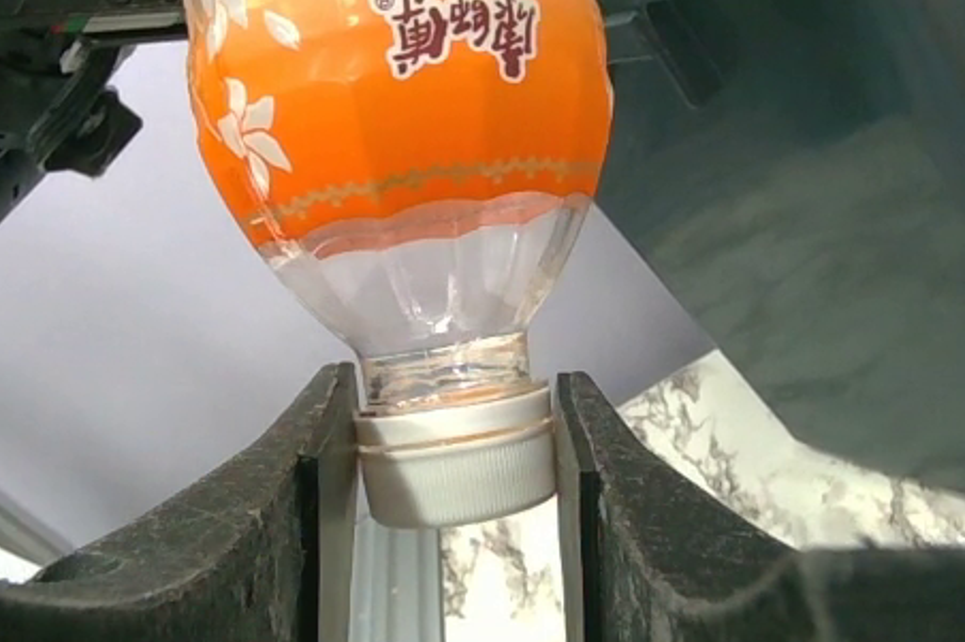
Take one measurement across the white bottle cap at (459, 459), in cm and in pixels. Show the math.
True size ≈ 1.6 cm
Opposite edges: (450, 406), (470, 524)
Apparent size = √((470 - 450)² + (524 - 406)²) = 120 px
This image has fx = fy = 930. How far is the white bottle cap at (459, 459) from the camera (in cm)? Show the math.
Depth = focal length · true size / apparent size = 930 · 1.6 / 120 = 12.4 cm
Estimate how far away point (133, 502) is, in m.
0.776
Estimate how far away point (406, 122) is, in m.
0.124
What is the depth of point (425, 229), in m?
0.129
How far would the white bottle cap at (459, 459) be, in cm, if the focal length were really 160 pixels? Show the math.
Depth = focal length · true size / apparent size = 160 · 1.6 / 120 = 2.1 cm
